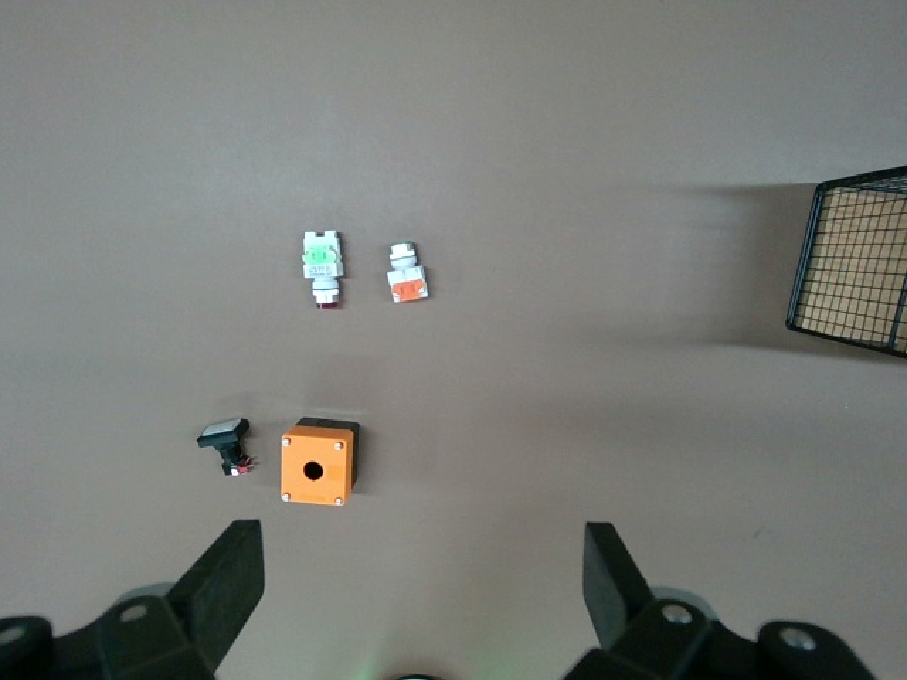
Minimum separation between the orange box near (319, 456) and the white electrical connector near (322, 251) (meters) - 0.13 m
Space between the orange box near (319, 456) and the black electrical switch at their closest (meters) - 0.06 m
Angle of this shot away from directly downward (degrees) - 10°
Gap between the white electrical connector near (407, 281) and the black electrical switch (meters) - 0.23 m
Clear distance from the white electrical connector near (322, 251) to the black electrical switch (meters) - 0.17 m
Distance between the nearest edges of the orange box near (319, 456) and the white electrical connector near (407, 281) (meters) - 0.15 m
